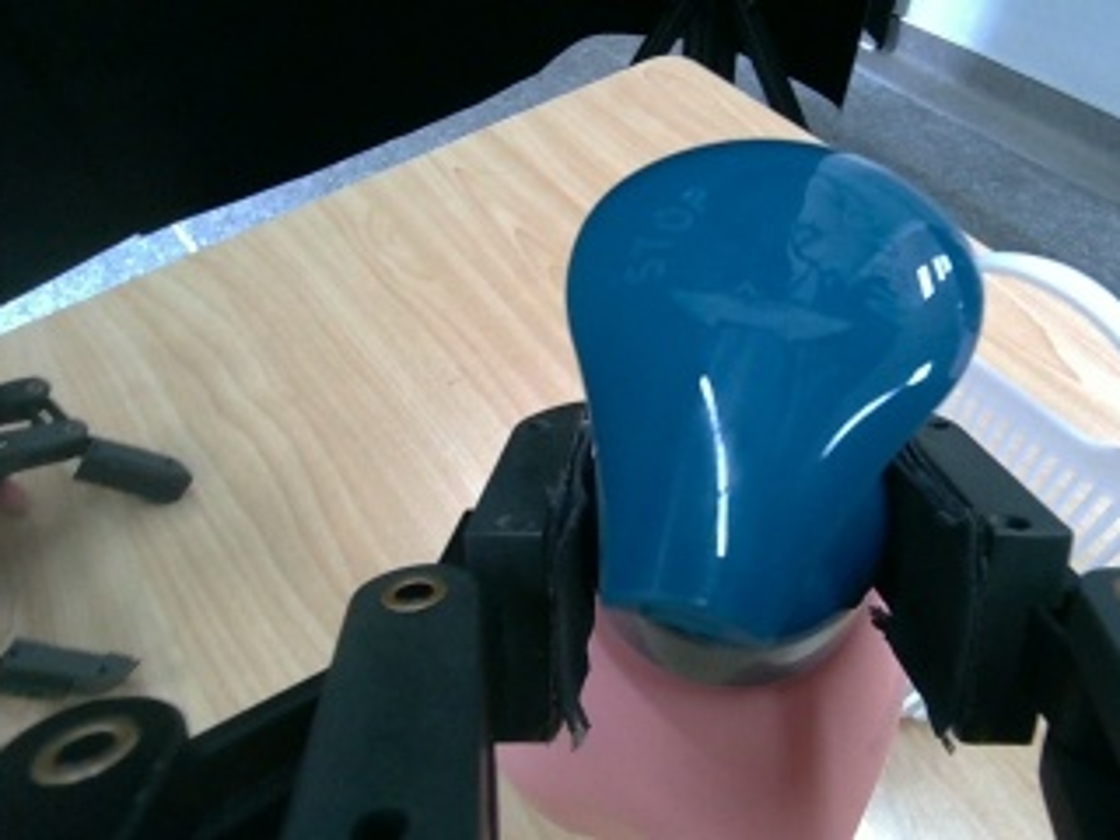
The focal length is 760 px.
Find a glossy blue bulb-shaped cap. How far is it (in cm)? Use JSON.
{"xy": [775, 351], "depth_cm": 7.3}
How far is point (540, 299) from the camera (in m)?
0.415
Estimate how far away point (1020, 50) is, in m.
1.527
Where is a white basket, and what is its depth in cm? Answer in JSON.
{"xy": [1079, 435], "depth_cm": 24.5}
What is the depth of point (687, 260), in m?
0.077
